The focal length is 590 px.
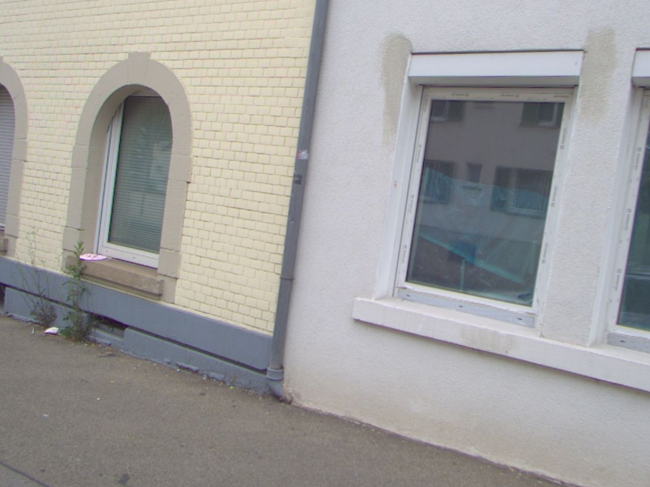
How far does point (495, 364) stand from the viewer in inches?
147

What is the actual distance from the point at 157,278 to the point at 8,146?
10.8ft

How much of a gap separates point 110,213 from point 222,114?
2006mm

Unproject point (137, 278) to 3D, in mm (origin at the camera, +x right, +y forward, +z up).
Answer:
(-1775, 5654, -319)

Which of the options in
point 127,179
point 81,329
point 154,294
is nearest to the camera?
point 154,294

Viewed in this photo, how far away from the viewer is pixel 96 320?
20.1 feet

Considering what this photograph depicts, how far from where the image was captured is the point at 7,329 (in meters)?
6.42

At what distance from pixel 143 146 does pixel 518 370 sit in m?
4.35

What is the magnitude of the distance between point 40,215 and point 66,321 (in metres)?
1.26

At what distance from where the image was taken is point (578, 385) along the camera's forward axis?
346 cm

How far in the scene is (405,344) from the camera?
13.5 feet

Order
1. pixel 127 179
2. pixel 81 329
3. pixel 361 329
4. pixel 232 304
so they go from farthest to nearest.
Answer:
pixel 127 179, pixel 81 329, pixel 232 304, pixel 361 329

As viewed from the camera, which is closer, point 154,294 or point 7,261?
point 154,294

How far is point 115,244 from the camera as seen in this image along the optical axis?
21.4ft

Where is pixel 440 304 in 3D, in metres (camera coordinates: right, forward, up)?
(0.83, 4.16, -0.42)

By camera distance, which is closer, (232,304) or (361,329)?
(361,329)

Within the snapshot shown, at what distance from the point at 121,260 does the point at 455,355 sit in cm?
386

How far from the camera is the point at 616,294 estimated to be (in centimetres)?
354

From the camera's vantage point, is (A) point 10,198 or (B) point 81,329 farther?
(A) point 10,198

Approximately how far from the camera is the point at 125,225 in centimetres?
642

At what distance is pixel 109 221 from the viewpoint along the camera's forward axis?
6414 mm

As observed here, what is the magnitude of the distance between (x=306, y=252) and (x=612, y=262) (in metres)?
2.22

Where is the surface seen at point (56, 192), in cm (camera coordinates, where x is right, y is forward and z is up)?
(-290, 654, 53)
